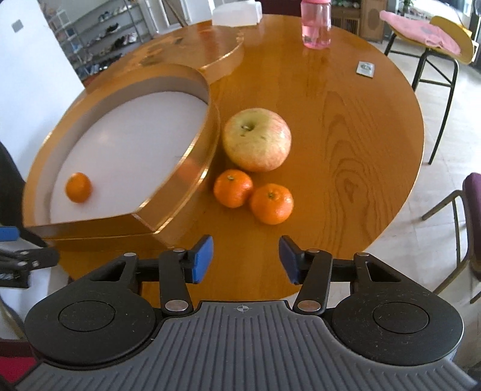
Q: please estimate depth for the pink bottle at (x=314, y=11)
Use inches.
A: 14.5 inches
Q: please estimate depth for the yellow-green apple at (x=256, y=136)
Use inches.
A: 9.4 inches
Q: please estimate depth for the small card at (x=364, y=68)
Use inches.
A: 15.2 inches
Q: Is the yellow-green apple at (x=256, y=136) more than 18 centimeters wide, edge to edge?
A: Nope
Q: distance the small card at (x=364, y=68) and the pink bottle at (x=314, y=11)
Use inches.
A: 7.0 inches
